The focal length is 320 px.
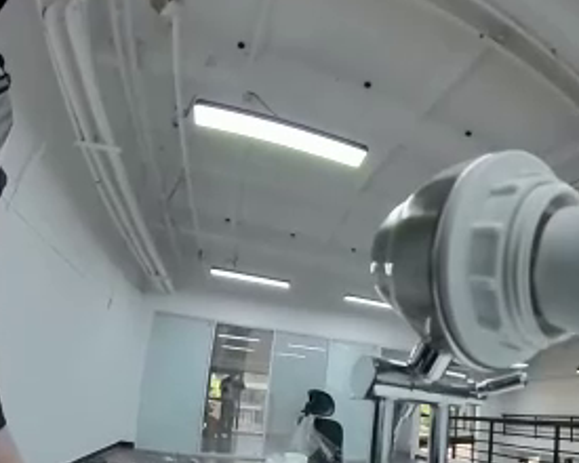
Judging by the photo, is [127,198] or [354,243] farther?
[354,243]

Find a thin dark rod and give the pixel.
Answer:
(380, 440)

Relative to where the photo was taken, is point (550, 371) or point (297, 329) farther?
point (297, 329)

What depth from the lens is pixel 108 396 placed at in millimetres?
4085

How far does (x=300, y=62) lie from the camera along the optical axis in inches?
103.45

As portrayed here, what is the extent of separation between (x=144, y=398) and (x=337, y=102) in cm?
500.1

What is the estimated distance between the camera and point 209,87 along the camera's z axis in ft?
9.917

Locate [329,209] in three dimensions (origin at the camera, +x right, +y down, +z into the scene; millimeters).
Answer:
(528, -307, 4409)

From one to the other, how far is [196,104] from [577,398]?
5.539 m

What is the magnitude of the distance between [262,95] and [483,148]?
6.868ft

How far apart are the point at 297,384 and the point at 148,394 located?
251.8 centimetres

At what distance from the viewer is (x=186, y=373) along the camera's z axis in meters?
4.987

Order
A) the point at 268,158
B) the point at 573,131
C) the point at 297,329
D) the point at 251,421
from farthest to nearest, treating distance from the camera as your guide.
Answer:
the point at 297,329 → the point at 251,421 → the point at 268,158 → the point at 573,131

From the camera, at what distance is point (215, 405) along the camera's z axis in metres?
4.797

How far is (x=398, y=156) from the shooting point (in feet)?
10.711

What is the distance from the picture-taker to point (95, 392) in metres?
3.824

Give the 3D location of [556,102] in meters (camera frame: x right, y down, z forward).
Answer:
(2.019, -1.235, 2.057)

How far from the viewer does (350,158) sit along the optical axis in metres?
2.306
